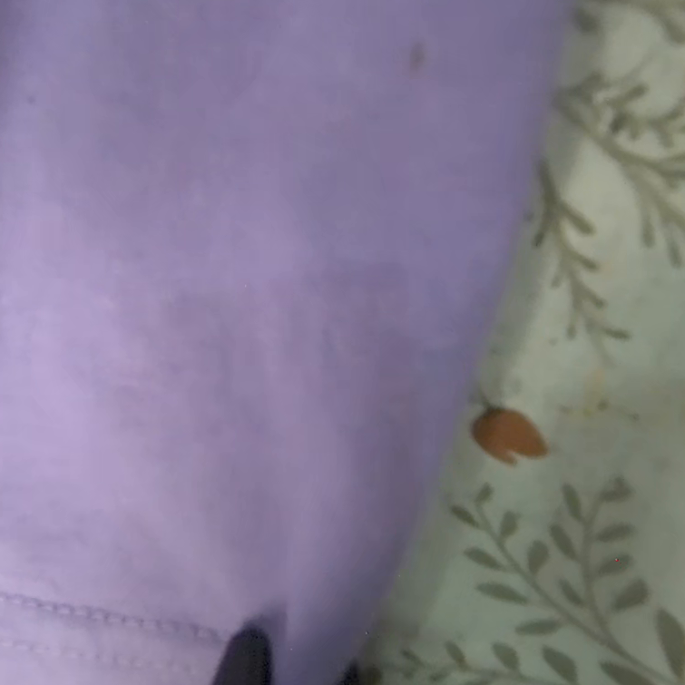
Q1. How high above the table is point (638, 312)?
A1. Its height is 0.0 centimeters.

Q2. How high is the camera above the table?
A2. The camera is at 7.1 centimeters.

